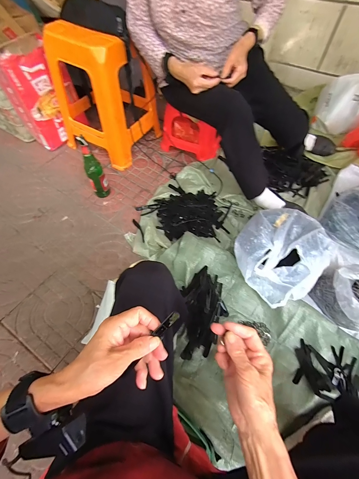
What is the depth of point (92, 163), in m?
0.892
